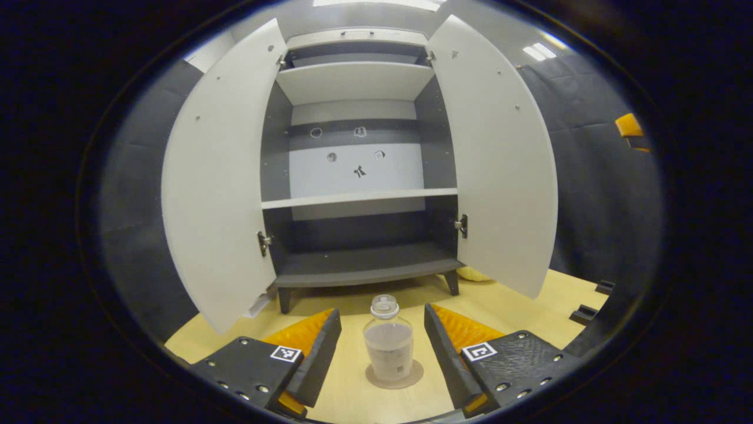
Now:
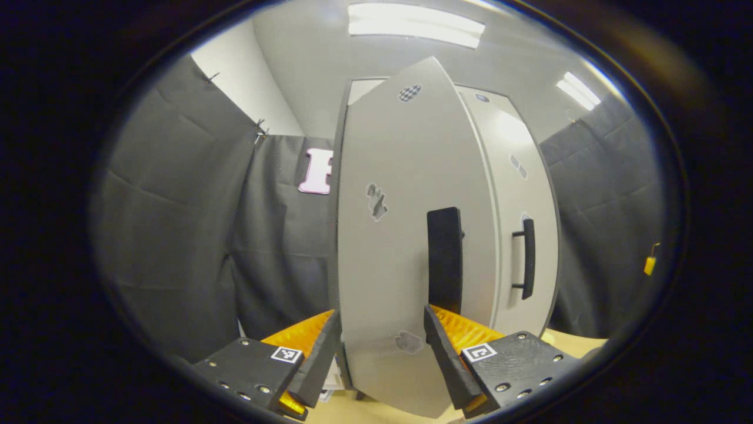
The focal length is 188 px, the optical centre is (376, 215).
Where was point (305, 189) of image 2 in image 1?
hidden
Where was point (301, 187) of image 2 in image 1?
hidden
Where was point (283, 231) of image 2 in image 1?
hidden
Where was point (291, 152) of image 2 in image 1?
hidden
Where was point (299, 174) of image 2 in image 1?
hidden
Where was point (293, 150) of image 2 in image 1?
hidden
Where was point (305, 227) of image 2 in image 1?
hidden
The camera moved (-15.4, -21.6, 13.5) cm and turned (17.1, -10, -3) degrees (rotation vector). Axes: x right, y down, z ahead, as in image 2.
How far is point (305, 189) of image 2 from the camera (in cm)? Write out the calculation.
Match in image 1: hidden, so can't triangulate
Depth by eye: about 99.3 cm
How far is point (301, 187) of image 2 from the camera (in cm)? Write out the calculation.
Match in image 1: hidden, so can't triangulate
Depth by eye: about 99.2 cm
